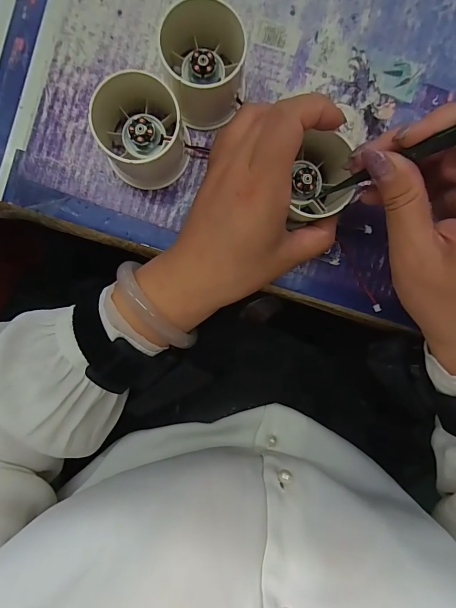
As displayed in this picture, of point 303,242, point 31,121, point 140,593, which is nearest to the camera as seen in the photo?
point 140,593

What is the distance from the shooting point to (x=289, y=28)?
256 mm

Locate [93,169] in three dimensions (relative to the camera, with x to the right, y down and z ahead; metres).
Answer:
(-0.094, -0.093, 0.255)

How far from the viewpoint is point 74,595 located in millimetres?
149

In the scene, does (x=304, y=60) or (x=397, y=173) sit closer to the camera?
(x=397, y=173)

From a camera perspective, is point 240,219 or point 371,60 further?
point 371,60

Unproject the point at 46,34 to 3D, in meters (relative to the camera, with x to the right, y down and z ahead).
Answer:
(-0.122, -0.182, 0.247)

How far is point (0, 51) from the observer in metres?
0.247

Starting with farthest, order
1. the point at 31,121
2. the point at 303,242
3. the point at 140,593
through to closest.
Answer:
the point at 31,121 → the point at 303,242 → the point at 140,593

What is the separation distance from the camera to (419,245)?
0.591ft

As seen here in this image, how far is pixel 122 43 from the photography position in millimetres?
251

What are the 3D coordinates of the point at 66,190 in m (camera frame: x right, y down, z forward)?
(-0.111, -0.078, 0.253)

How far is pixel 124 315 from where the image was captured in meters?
0.220

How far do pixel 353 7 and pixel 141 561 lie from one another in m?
0.360

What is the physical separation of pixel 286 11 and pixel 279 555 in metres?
0.338

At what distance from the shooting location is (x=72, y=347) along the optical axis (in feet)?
0.750

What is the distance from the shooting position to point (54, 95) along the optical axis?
0.250 meters

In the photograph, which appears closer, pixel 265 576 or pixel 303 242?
pixel 265 576

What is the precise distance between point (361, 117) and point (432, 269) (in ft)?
0.468

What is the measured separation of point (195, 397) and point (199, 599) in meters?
0.137

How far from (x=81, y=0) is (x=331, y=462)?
1.222 feet

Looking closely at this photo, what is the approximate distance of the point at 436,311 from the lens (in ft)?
0.619

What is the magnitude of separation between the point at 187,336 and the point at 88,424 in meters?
0.091
